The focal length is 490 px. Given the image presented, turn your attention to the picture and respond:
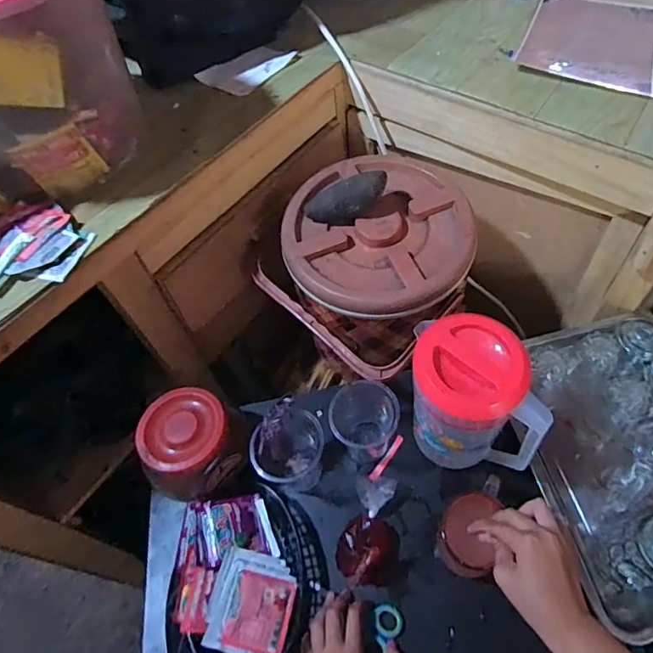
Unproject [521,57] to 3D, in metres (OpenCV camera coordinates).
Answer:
(0.308, -0.425, 0.693)

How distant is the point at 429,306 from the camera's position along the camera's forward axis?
2.047ft

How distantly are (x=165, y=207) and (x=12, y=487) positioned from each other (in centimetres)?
42.0

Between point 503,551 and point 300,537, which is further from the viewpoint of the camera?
point 300,537

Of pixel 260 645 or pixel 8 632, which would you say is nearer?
pixel 260 645

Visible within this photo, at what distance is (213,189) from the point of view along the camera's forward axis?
680 mm

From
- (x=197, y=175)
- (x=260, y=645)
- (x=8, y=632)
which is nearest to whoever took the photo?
(x=260, y=645)

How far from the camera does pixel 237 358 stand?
992 mm

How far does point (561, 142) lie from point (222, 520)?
0.661 metres

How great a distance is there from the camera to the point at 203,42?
2.338 ft

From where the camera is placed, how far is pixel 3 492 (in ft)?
2.318

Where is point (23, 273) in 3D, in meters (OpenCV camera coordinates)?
(-0.322, -0.062, 0.563)

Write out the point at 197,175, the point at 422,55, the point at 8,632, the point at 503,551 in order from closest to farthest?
1. the point at 503,551
2. the point at 197,175
3. the point at 422,55
4. the point at 8,632

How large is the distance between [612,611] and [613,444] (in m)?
0.190

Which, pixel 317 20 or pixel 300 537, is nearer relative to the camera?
pixel 300 537

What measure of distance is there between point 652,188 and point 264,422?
0.582 m

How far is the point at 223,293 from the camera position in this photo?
2.611 ft

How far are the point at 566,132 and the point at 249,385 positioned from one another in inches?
28.75

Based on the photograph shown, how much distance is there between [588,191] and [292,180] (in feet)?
1.510

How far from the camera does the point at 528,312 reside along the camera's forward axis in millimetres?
912

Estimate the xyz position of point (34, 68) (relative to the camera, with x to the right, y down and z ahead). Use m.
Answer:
(-0.288, -0.261, 0.497)

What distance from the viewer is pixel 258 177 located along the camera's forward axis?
0.742 m

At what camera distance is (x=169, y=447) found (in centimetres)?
61.7
